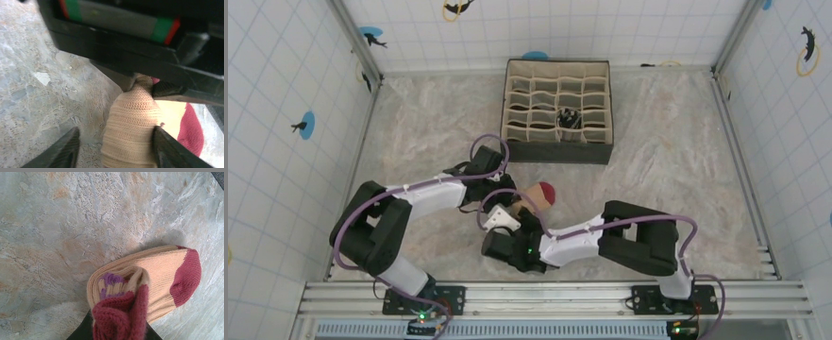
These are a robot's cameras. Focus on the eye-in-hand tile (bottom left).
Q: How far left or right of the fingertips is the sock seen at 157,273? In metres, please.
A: Right 0.039 metres.
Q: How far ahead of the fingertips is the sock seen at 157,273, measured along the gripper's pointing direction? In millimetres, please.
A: 32 millimetres.
